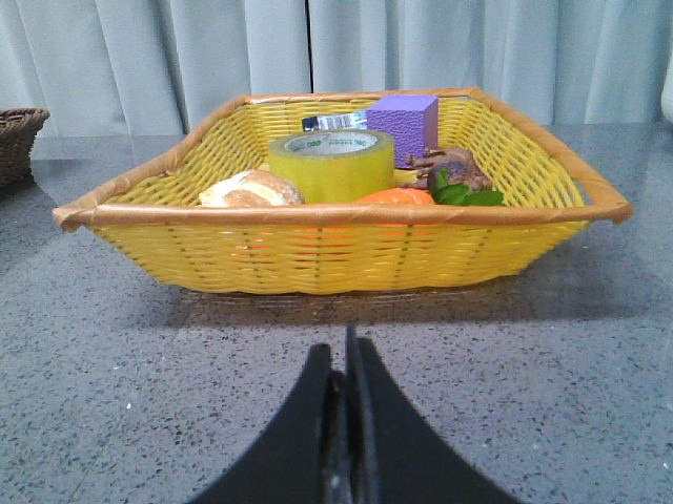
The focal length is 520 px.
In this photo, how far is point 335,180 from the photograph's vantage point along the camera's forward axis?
0.408 metres

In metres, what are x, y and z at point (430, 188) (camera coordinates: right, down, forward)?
(0.084, -0.044, 0.445)

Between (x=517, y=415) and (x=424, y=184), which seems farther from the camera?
(x=424, y=184)

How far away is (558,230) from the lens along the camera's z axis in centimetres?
26.4

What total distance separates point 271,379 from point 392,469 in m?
0.196

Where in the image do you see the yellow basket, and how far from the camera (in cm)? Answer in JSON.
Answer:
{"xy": [337, 257], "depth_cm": 27.4}

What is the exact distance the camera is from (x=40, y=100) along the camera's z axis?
0.775m

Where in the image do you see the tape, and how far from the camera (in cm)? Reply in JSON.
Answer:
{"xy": [331, 164], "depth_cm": 40.4}

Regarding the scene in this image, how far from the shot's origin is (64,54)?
2.433 ft

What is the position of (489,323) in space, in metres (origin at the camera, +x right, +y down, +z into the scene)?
(0.087, 0.047, 0.290)

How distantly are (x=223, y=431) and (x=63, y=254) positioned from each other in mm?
249

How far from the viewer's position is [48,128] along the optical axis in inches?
31.16

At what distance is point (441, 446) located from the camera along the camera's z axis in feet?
0.239

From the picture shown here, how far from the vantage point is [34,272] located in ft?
1.235

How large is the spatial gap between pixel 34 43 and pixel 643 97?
0.841 metres

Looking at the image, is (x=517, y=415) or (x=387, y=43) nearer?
(x=517, y=415)

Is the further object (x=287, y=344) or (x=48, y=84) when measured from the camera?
(x=48, y=84)

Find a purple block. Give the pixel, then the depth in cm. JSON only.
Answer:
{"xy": [405, 120], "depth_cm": 50.7}

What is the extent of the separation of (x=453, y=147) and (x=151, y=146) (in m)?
0.432

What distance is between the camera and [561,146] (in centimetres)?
34.3
